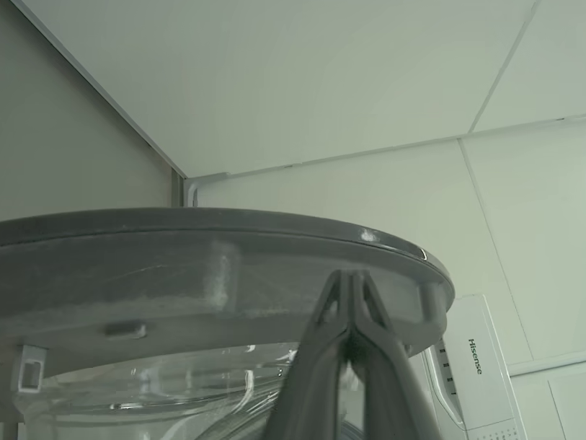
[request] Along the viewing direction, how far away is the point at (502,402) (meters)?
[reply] around 0.440 meters
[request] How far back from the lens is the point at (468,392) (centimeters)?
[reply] around 45.5 centimeters
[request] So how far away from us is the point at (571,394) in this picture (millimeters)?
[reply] around 783 millimeters
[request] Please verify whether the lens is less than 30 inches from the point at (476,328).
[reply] yes
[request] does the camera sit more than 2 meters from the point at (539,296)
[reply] no
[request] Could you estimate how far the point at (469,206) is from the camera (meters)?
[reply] around 1.004 meters
